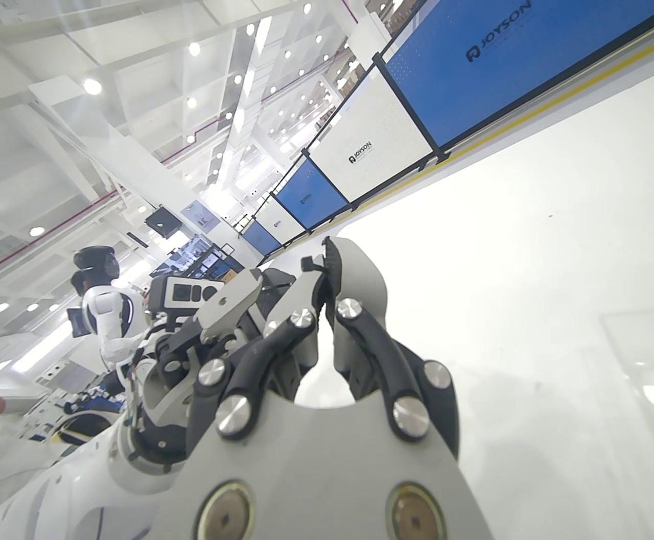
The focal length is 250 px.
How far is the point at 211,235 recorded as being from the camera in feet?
13.809

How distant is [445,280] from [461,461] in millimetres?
179

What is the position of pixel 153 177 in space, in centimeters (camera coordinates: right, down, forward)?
(-296.0, -133.8, 378.4)

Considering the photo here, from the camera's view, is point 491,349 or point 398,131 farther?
point 398,131

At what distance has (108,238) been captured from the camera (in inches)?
186.98

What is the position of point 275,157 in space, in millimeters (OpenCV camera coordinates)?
(-1461, -2659, 6091)

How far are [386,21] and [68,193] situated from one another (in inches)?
282.74

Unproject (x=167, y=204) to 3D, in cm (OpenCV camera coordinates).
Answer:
(-278.5, -91.2, 389.3)

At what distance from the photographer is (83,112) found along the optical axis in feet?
10.581

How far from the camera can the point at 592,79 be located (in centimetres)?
131.8

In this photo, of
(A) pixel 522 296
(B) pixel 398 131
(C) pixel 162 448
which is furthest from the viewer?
(B) pixel 398 131

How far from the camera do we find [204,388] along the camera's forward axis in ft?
0.226

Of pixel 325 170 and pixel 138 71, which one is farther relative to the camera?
pixel 138 71

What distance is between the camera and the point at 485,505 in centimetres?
13.3

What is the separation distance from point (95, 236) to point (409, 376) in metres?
6.723

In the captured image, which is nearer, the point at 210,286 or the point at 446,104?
the point at 210,286

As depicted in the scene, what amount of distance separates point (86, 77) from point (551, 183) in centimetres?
527.8

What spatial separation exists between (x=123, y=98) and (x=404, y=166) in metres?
4.821

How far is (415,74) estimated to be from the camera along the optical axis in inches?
71.12

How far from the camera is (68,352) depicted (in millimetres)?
4342

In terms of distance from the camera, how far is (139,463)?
0.549ft

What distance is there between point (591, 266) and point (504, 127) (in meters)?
2.043

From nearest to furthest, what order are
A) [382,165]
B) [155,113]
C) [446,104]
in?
1. [446,104]
2. [382,165]
3. [155,113]
